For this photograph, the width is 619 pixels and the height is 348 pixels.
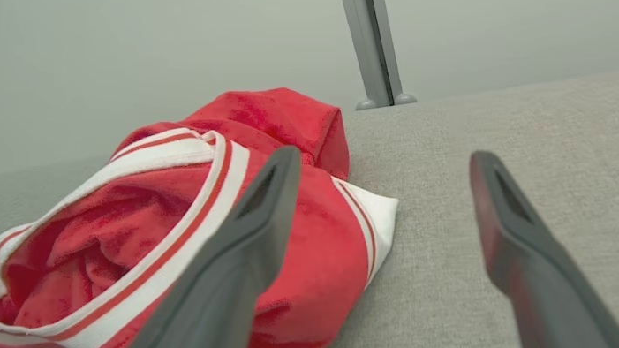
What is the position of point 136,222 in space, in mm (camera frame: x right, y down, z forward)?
(-72, 20, 200)

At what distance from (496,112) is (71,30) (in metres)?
0.773

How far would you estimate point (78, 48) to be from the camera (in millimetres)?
846

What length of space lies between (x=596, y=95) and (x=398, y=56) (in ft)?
1.289

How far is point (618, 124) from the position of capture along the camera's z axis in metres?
0.292

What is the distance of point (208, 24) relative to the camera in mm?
751

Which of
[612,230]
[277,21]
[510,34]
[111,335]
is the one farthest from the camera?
[277,21]

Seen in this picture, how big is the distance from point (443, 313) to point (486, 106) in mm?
237

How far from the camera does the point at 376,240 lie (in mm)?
238

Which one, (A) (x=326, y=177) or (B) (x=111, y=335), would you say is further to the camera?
(A) (x=326, y=177)

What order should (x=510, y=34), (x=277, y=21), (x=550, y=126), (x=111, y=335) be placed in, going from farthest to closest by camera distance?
1. (x=277, y=21)
2. (x=510, y=34)
3. (x=550, y=126)
4. (x=111, y=335)

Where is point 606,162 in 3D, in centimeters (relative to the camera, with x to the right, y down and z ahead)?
(19.9, -0.6, 26.1)

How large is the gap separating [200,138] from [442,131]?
0.217 m

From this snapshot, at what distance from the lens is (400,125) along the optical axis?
39.7 centimetres

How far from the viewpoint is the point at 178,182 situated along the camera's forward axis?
0.669 ft

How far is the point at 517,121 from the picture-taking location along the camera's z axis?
340 millimetres

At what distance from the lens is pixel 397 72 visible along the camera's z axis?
71.4cm

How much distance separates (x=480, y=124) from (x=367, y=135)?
0.103 m

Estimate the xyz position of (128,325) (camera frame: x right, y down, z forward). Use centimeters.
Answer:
(-6.8, 5.7, 18.4)

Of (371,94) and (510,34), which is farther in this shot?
(371,94)

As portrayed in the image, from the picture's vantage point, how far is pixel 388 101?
76.4 centimetres

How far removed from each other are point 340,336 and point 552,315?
0.567 feet

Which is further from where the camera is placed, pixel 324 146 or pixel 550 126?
pixel 550 126
